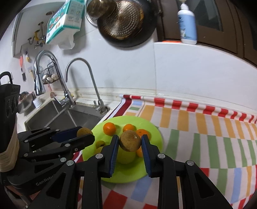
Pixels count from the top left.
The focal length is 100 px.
Seen from the camera, the plate at (154, 130) lies at a depth of 10.8 inches.
Comparing how far the surface at (113, 76) and the striped cloth at (200, 136) are from the camera, the nearer is the striped cloth at (200, 136).
Relative to the camera, the surface at (134, 37) sits at a depth of 10.0 inches.
From where the picture was taken, the surface at (189, 124) is about 11.3 inches away.
The z-distance from the camera to the surface at (171, 68) is 11.8 inches.
As far as I can tell, the surface at (166, 79) is 13.1 inches from the camera.
